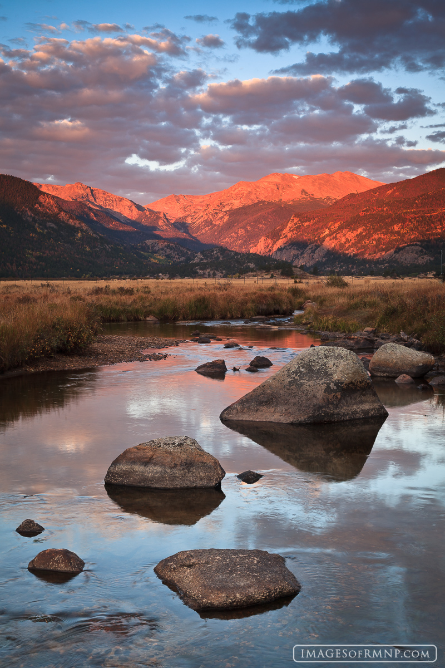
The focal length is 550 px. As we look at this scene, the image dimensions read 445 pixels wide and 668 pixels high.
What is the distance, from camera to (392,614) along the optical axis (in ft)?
15.8

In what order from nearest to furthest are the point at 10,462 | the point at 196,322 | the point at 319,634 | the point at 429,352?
the point at 319,634 → the point at 10,462 → the point at 429,352 → the point at 196,322

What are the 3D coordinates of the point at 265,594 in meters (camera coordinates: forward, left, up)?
(5.00, -0.38, -2.35)

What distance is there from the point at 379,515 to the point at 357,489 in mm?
1013

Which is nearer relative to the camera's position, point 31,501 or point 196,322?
point 31,501

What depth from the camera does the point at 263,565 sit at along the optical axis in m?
5.30

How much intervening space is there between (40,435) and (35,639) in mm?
6609

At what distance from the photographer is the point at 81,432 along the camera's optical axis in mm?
10930

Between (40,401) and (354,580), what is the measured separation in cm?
1022

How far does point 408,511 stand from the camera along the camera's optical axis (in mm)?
7082

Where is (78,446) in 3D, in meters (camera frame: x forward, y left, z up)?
(10.02, 2.62, -2.04)

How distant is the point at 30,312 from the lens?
20.0m

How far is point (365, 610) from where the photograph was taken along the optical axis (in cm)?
487

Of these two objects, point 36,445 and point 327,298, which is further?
point 327,298

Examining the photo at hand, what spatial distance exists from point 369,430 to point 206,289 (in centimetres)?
4637

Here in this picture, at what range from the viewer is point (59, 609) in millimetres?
4887

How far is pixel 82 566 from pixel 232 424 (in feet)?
20.2

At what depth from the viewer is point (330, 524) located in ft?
21.7

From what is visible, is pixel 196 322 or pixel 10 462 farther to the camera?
pixel 196 322

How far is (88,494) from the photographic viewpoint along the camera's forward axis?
7.62 meters

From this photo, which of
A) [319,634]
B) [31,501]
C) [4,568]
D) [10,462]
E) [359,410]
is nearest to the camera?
[319,634]

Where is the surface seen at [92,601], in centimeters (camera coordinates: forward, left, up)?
(500, 118, -242)

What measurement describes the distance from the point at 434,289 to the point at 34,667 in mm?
30786
